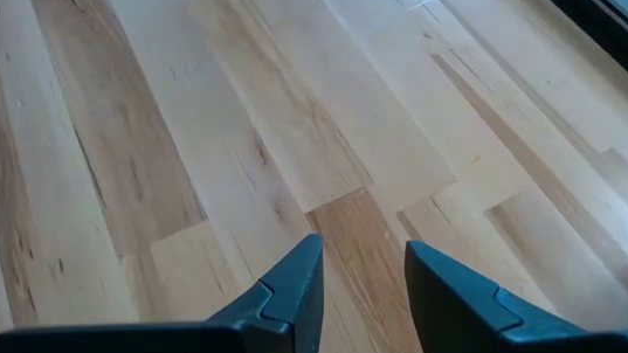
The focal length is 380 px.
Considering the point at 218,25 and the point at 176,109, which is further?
the point at 218,25

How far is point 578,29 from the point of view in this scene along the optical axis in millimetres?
292

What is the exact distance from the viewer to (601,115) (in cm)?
25.0

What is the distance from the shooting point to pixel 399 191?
0.21 meters

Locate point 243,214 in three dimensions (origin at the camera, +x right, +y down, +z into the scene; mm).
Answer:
(-35, 19, 196)

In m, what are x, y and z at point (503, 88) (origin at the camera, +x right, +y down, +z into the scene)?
(0.131, -0.061, 0.254)

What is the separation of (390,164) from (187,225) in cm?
11.4

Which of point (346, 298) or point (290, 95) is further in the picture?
point (290, 95)

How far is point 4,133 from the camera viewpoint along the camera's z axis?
0.682ft

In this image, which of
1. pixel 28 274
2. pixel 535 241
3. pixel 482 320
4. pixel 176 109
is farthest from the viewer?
pixel 176 109

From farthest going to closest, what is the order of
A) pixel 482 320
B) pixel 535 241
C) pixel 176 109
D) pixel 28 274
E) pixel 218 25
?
pixel 218 25
pixel 176 109
pixel 535 241
pixel 28 274
pixel 482 320

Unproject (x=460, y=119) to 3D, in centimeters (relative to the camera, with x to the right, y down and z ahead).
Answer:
(9.4, -3.6, 23.8)

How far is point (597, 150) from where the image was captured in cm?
23.4

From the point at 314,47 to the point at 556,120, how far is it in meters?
0.17

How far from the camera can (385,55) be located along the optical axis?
259 millimetres

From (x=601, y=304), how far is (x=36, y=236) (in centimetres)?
28.2

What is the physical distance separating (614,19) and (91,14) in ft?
1.22

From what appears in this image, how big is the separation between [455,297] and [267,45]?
222 millimetres

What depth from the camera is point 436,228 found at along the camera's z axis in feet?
0.66

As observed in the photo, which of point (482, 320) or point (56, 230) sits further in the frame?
point (56, 230)

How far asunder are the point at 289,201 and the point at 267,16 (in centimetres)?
14.2

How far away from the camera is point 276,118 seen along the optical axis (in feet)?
0.74

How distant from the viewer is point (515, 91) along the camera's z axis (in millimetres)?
254
